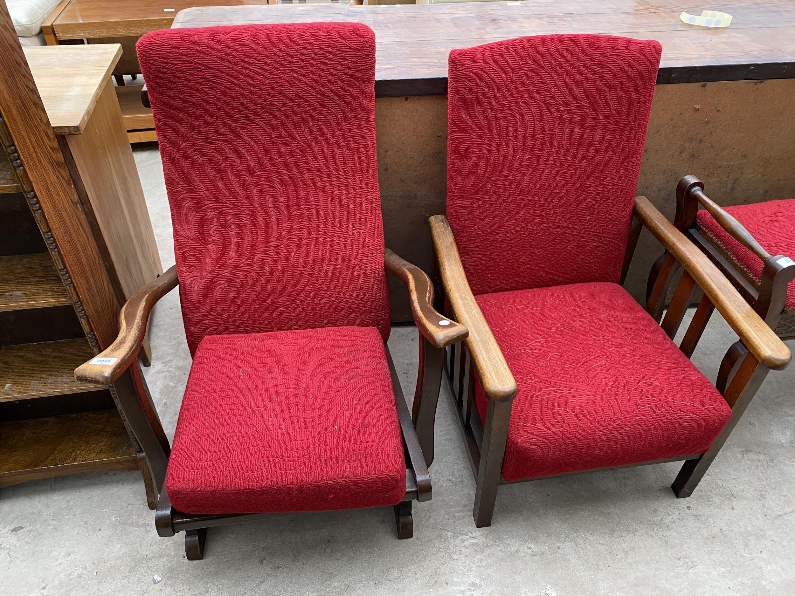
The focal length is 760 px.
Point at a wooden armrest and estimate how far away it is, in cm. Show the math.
Location: (471, 315)
Opposite edges: (432, 217), (504, 398)
Size in pixels = sqrt((504 - 432)**2 + (398 - 217)**2) = 195 px
True size ~ 36.1 cm
Depth = focal length * true size / size in pixels = 760 * 36.1 / 195 = 140.7 cm
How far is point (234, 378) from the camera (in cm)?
145.5
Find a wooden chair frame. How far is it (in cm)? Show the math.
Location: (161, 446)
Opposite edges: (75, 376), (437, 388)
Size in pixels = sqrt((437 - 75)**2 + (388 - 376)**2) = 362 px
True size ~ 67.0 cm
Depth = focal length * true size / size in pixels = 760 * 67.0 / 362 = 140.7 cm
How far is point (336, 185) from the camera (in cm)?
151.5
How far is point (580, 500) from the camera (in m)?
1.632
